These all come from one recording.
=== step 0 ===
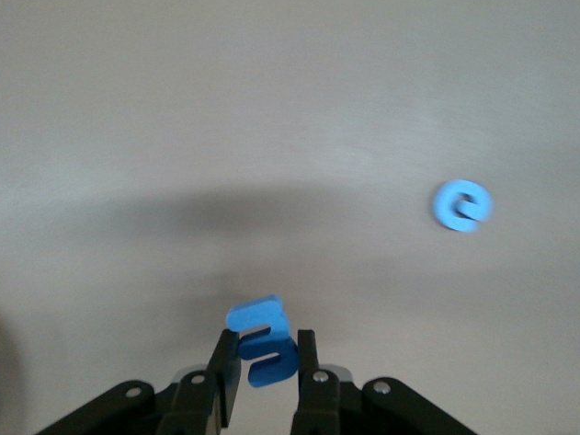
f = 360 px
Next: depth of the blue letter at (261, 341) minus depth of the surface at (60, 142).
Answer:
About -89 mm.
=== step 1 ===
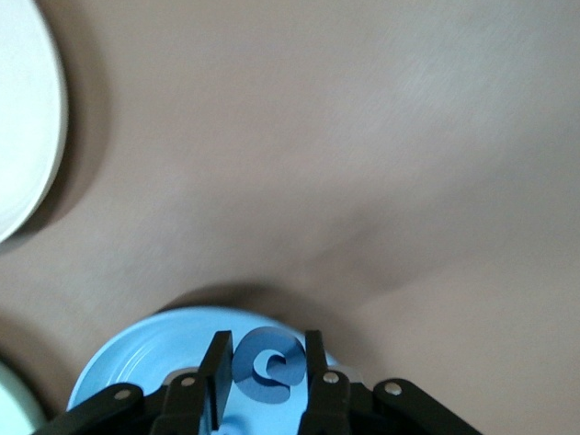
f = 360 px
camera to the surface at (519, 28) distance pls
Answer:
Roughly 187 mm.
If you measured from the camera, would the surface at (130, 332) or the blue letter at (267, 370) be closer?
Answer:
The closer one is the blue letter at (267, 370).
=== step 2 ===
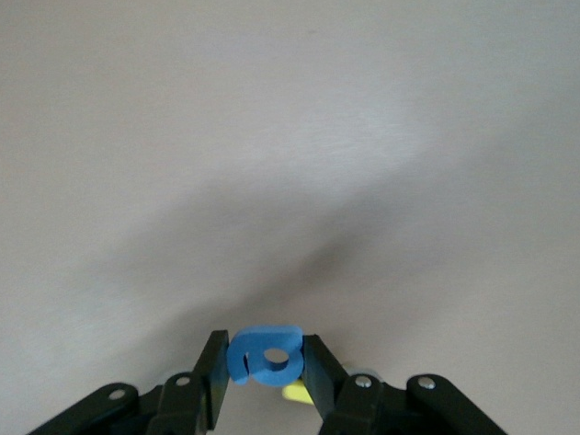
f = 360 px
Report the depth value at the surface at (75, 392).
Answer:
The surface at (75, 392) sits about 212 mm away.
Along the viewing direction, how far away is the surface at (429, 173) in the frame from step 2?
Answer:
Depth: 201 mm.
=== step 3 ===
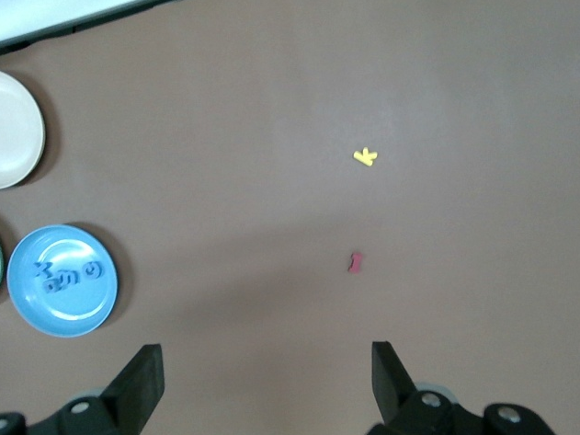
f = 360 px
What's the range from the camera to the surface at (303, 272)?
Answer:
It's roughly 604 mm from the lens.
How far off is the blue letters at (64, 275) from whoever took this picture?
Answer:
About 628 mm from the camera.
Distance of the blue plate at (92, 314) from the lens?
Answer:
About 628 mm.
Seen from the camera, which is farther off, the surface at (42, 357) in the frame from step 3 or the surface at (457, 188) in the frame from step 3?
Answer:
I think the surface at (42, 357) in the frame from step 3.
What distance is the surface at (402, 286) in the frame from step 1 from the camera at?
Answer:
Maybe 214 mm.
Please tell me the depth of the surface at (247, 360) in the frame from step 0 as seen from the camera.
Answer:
Estimated at 150 mm.
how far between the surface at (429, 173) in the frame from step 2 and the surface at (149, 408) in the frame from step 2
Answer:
Close to 175 mm.
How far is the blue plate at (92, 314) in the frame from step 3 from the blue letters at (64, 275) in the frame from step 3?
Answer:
Close to 84 mm.
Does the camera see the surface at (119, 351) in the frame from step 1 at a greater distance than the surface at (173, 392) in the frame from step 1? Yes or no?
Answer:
Yes.
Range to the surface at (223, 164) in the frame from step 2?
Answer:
Estimated at 203 mm.
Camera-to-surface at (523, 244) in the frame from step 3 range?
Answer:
572 mm, roughly.
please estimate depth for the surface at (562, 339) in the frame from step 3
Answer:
About 583 mm from the camera.
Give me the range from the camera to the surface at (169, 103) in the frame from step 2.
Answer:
202 mm, roughly.
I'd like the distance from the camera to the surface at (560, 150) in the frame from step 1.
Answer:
The depth is 193 mm.
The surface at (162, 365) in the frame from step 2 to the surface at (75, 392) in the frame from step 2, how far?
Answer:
They're about 56 mm apart.
